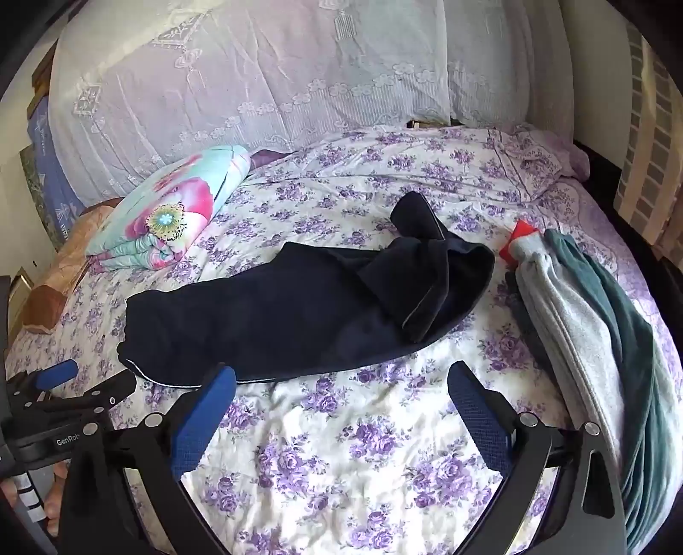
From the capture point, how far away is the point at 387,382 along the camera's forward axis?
0.870ft

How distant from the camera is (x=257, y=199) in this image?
0.60 meters

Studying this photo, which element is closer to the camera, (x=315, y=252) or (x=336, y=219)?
(x=315, y=252)

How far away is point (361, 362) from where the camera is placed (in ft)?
0.82

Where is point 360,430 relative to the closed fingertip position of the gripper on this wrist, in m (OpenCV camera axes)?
(0.017, 0.101, 0.098)

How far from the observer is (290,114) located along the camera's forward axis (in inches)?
23.22

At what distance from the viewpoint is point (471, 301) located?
0.26 m

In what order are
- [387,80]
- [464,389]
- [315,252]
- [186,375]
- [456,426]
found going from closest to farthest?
[464,389] → [456,426] → [186,375] → [315,252] → [387,80]

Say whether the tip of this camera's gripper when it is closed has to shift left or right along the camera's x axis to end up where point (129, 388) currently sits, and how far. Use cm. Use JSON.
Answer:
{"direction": "left", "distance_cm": 15.1}

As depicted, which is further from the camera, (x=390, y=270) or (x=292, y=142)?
(x=292, y=142)

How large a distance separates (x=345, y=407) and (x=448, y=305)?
0.15 meters

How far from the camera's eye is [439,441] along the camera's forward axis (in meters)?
0.21

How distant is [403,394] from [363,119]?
0.63 meters

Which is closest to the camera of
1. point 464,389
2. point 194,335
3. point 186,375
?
point 464,389

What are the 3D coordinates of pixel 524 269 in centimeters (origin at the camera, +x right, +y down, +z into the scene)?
(23.5, -2.5, 27.8)

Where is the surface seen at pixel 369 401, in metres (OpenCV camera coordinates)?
(0.027, 0.116, 0.250)

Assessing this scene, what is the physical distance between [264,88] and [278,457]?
0.79m

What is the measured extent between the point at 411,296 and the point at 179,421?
26.2cm

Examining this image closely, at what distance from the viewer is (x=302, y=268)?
1.248 feet

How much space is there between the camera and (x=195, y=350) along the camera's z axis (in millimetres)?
301

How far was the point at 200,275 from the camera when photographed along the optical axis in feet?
1.40

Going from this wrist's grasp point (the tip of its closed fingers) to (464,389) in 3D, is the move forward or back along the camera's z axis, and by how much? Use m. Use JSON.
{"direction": "back", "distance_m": 0.038}

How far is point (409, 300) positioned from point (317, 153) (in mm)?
500

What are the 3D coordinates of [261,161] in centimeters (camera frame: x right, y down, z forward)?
(-24.6, -39.0, 70.7)

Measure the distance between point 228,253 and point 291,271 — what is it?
0.17m

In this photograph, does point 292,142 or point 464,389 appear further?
point 292,142

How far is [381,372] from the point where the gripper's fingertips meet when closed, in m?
0.16
